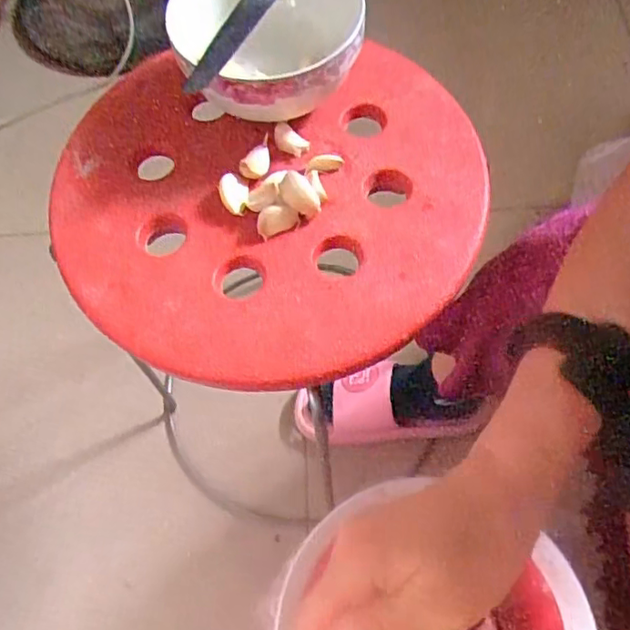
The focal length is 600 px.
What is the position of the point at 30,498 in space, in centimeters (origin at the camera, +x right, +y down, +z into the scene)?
(-38.1, 24.6, 80.5)

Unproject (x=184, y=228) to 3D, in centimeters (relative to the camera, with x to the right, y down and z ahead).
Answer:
(-8.9, -5.9, 41.0)

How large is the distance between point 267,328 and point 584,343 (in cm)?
17.5

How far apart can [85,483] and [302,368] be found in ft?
1.844

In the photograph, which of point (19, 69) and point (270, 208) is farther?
point (19, 69)

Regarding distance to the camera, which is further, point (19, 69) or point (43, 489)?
point (19, 69)

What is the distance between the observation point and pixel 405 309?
1.222 ft

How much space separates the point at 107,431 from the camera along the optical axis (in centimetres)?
79.8

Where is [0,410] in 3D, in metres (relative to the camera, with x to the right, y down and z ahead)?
(-0.441, 0.134, 0.844)

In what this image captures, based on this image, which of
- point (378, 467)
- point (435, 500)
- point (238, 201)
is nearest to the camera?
point (435, 500)

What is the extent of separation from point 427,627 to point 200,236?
273 mm

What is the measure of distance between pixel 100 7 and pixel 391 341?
40.72 inches

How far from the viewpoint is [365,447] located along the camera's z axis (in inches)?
29.35

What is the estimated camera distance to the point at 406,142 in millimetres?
442

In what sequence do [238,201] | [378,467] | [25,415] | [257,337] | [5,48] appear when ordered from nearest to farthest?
[257,337]
[238,201]
[378,467]
[25,415]
[5,48]

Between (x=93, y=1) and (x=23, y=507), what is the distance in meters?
0.884

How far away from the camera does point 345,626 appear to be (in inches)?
9.62

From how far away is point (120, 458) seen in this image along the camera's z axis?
79.5cm

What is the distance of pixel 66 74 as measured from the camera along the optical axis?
42.99 inches

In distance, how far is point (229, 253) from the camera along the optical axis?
15.60 inches

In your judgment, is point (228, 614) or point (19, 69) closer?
point (228, 614)

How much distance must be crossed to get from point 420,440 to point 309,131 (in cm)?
44.5

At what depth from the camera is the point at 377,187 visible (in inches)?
16.70
